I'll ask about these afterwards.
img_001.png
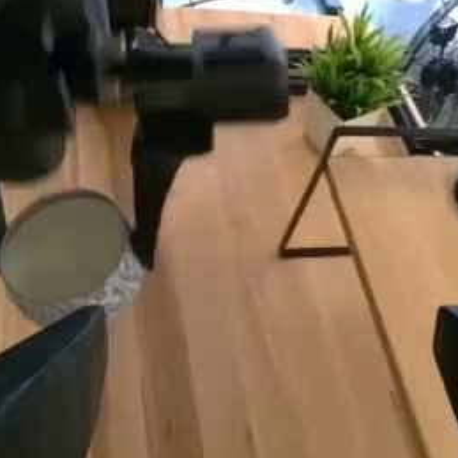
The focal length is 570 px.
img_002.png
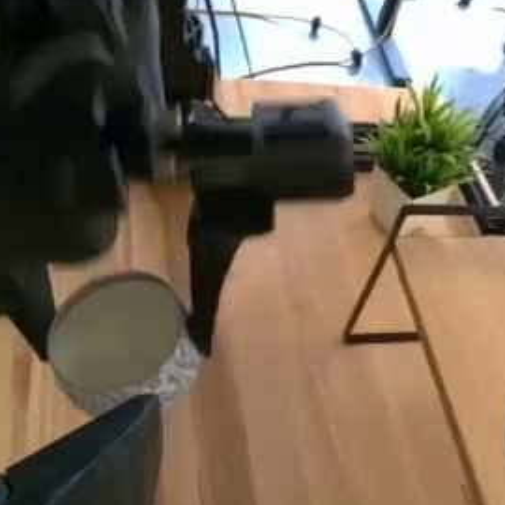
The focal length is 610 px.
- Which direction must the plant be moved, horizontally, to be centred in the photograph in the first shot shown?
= left
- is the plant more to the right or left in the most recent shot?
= right
